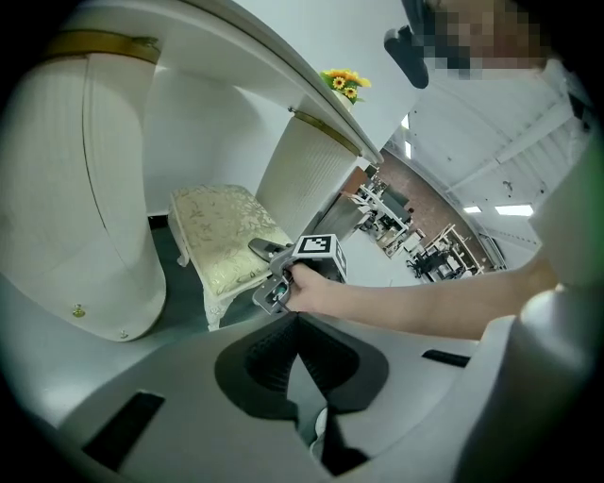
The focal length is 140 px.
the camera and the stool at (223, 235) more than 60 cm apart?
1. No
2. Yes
1. No
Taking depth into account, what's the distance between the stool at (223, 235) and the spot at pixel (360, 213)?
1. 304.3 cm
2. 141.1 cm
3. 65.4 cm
2. 141.1 cm
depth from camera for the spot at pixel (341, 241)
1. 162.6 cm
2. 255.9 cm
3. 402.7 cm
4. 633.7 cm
1. 162.6 cm
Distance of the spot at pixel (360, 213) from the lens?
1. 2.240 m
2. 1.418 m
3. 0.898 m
2. 1.418 m
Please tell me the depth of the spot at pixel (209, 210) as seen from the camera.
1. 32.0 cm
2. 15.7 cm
1. 32.0 cm
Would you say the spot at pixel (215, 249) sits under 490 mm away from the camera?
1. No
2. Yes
2. Yes
